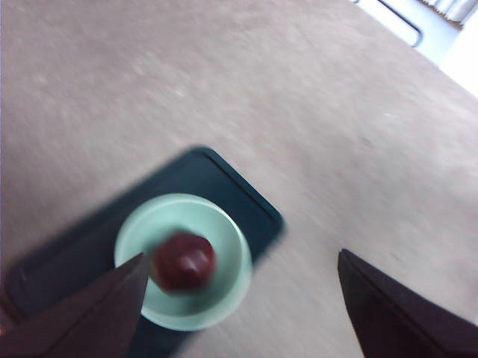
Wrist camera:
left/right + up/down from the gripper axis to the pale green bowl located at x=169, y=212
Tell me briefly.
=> Shift 80 millimeters to the left and 89 millimeters down.
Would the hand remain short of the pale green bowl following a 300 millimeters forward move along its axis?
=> No.
